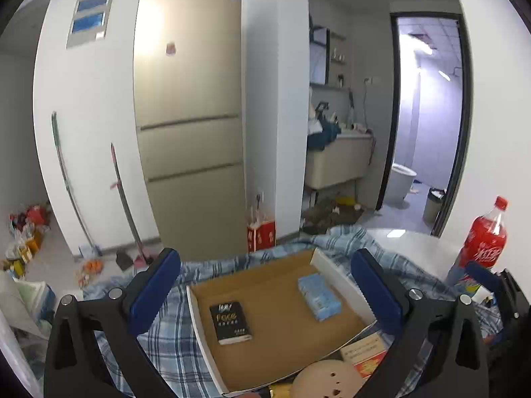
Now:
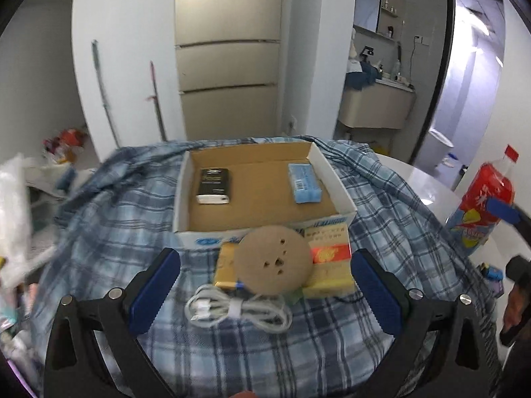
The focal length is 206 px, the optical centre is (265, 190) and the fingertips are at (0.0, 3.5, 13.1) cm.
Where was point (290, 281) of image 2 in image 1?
out of view
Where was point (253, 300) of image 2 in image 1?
out of view
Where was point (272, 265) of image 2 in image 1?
[331, 396]
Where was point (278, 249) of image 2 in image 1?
[331, 382]
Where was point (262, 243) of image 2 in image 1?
[315, 381]
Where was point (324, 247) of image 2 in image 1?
[366, 360]
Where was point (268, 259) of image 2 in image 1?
[326, 393]
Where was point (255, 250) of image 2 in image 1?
[311, 389]
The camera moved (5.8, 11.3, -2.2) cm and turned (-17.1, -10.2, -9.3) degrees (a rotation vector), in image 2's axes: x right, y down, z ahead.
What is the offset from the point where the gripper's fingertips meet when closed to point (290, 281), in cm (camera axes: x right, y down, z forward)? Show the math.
Match in image 1: out of view, so can't triangulate
Depth ≈ 18.8 cm
Right of the camera ≈ 2.4 cm
Down from the camera ≈ 9.0 cm
From the fingertips = (right, down, depth) - fingertips = (2.4, 9.0, 18.8) - (0.0, 3.5, 13.1) = (2.4, 5.5, 5.7) cm
Between the fingers? no
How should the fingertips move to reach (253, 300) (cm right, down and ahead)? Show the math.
Match in image 1: out of view, so can't triangulate
Depth ≈ 19.6 cm
Right of the camera ≈ -1.2 cm
Down from the camera ≈ 11.7 cm
From the fingertips = (right, down, depth) - fingertips = (-1.2, 11.7, 19.6) - (0.0, 3.5, 13.1) = (-1.2, 8.2, 6.5) cm
Between the fingers? no
